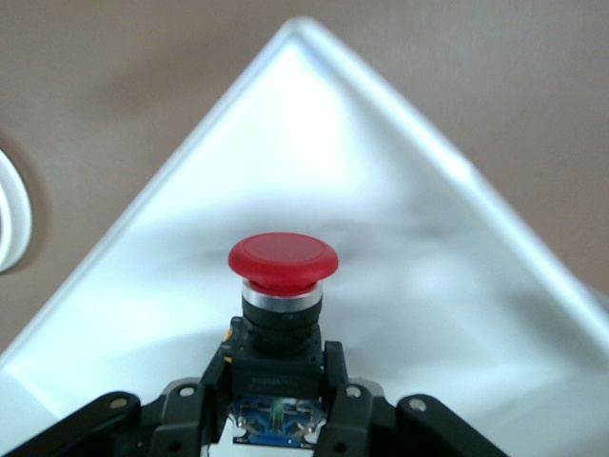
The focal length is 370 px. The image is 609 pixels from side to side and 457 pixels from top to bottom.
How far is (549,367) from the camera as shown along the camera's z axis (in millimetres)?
292

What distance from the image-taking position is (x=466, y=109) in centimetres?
28.0

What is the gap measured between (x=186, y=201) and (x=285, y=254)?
139 millimetres

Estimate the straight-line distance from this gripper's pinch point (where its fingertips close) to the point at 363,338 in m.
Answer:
0.121

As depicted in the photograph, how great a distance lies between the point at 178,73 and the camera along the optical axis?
309 millimetres

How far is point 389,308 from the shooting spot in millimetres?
269

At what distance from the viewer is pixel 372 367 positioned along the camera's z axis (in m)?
0.276

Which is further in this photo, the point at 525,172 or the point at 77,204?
the point at 77,204

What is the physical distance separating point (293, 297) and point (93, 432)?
0.069 meters

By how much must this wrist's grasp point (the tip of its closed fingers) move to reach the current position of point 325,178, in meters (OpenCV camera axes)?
(0.024, -0.094, 0.084)

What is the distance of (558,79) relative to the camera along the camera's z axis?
0.265 m

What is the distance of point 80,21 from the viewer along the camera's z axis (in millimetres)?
313

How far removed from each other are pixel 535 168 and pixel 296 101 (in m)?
0.191

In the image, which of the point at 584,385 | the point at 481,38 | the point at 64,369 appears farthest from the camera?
the point at 64,369

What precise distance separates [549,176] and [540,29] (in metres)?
0.106

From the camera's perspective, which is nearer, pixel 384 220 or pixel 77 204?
pixel 384 220

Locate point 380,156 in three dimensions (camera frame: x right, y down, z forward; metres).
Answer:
(0.050, -0.050, 0.252)

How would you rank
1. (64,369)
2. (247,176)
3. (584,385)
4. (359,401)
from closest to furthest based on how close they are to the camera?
(359,401) → (247,176) → (584,385) → (64,369)

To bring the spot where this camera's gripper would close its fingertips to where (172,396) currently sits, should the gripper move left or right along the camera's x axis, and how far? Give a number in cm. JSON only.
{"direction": "left", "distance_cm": 3.1}

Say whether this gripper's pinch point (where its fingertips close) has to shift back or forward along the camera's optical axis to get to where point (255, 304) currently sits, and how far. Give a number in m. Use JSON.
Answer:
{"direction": "back", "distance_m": 0.032}

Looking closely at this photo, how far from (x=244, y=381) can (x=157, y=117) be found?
0.869ft

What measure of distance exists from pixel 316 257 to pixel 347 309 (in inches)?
5.47

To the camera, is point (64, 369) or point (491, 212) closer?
point (491, 212)

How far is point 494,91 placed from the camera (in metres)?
0.274

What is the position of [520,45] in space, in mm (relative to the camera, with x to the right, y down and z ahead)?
(154, -134, 264)

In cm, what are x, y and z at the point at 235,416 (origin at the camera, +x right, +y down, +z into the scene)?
(-2.7, 7.1, 14.0)

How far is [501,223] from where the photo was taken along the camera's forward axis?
29.1 centimetres
